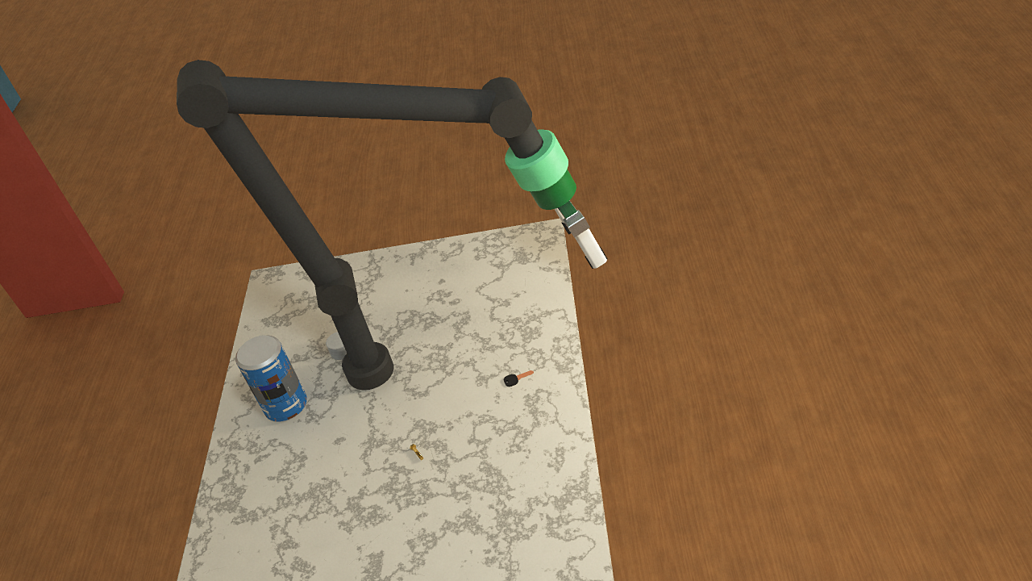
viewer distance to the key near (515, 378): 4 feet
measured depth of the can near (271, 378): 4 feet
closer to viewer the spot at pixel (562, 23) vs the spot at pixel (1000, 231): the spot at pixel (1000, 231)
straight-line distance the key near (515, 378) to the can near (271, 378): 1 foot
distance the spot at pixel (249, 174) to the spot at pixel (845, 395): 5 feet
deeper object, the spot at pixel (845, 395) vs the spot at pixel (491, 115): the spot at pixel (845, 395)
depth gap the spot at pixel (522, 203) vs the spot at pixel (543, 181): 5 feet
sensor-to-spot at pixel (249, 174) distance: 4 feet
